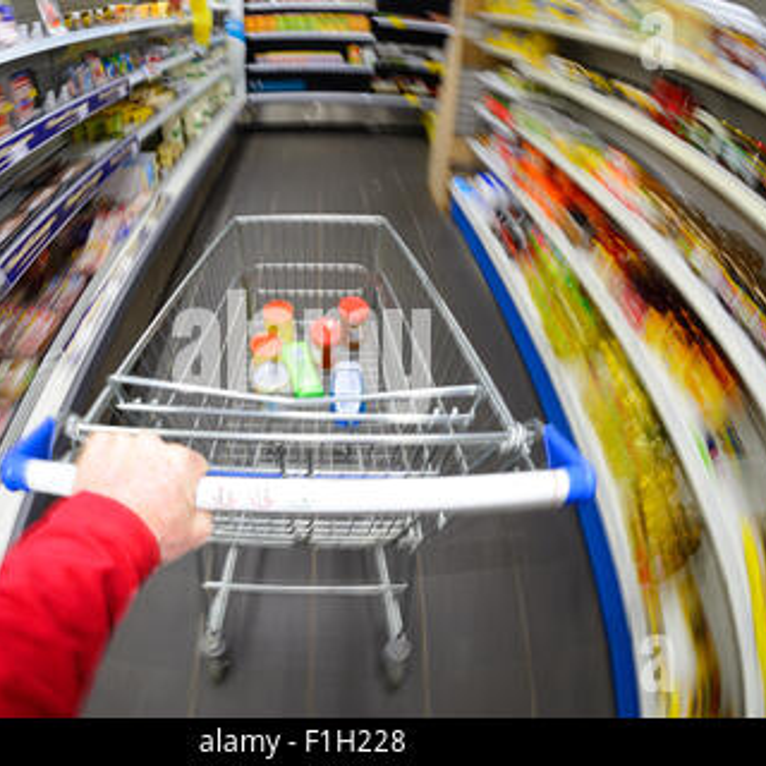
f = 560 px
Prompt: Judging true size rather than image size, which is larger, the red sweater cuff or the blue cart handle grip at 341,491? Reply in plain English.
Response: bigger is the blue cart handle grip

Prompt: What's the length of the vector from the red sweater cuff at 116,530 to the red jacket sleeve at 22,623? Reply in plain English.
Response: Roughly 9 centimetres.

